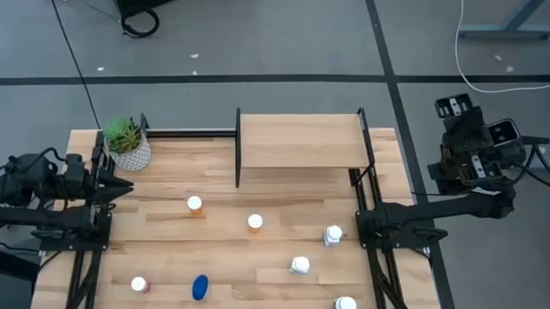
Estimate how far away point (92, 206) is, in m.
0.690
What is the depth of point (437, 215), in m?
0.877
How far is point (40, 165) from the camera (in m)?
0.623
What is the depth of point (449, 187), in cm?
68.8
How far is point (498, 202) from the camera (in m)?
0.779
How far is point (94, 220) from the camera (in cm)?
70.6
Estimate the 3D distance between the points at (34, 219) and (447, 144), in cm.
98.7
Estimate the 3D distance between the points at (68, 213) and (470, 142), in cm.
94.4
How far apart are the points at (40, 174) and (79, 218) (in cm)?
11.3
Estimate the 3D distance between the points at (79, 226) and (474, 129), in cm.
92.4
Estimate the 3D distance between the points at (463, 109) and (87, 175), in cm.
76.2
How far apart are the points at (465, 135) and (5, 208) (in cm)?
105.2
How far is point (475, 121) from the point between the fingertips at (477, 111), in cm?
1.6
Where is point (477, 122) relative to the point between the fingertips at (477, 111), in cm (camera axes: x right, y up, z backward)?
0.5, -1.6, -0.7
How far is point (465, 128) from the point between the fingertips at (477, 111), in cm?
3.1
